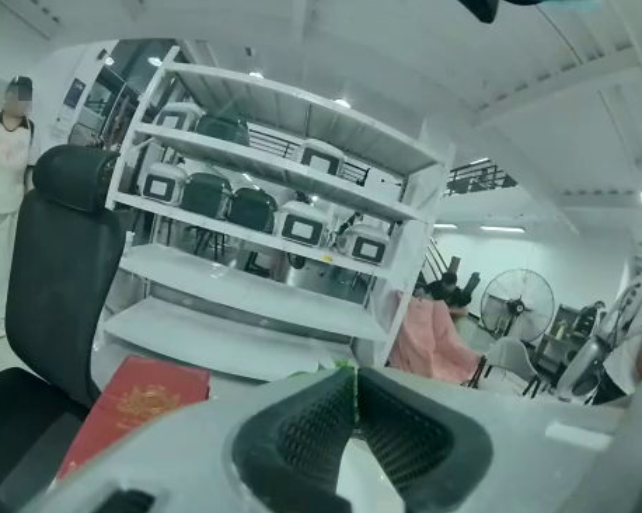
i need the depth for point (491, 260)
Tell me briefly.

4.31 metres.

Looking at this photo, is point (346, 260) or point (358, 104) farther from where the picture was taken? Tell me briefly.

Looks like point (358, 104).

the depth at point (463, 362)? Answer in a sentence.

It's about 1.34 metres away.

Give me the depth of point (529, 112). Tell me briefly.

Around 1.23 metres.

